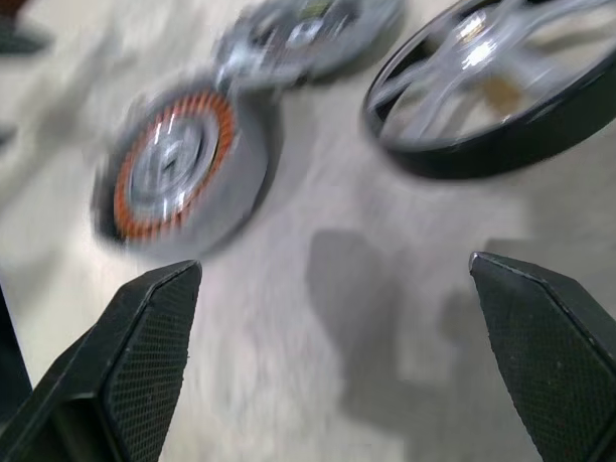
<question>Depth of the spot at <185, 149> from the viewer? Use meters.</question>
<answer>The camera is 0.186 m from the spot at <185, 149>.</answer>
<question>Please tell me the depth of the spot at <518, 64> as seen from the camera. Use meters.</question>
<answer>0.118 m or so.</answer>
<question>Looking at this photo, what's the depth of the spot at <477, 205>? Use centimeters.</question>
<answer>It's roughly 12.8 cm from the lens.</answer>
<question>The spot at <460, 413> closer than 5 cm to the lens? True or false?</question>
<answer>false</answer>
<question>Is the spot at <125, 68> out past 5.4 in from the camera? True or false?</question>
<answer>true</answer>
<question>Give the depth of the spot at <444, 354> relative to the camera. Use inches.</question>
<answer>4.6 in from the camera.</answer>
